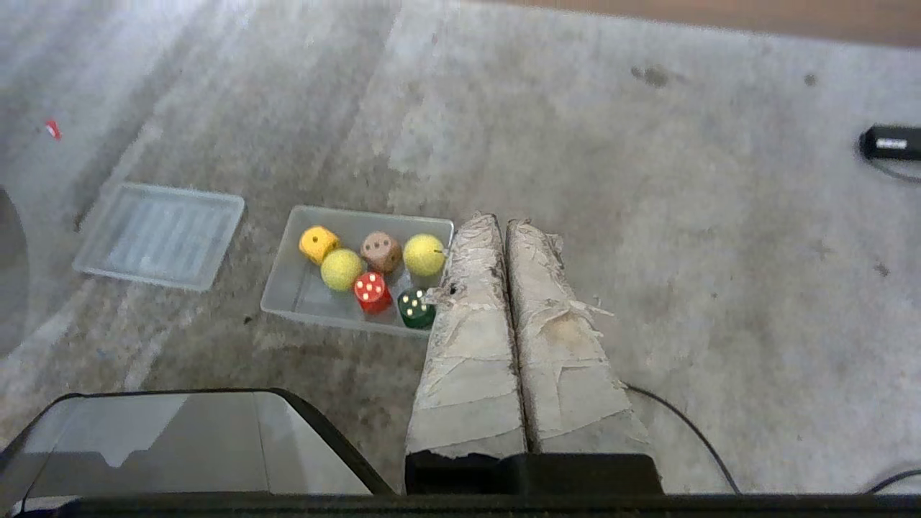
Q1. With the dice at [382, 252] in the right hand and the translucent container at [161, 229] in the left, each pinched across its width, which hand has the larger gap between its fingers, left arm or right arm?
A1. left arm

Q2. Which image direction, left or right, takes a centred tool toward the translucent container at [161, 229]?
A2. left

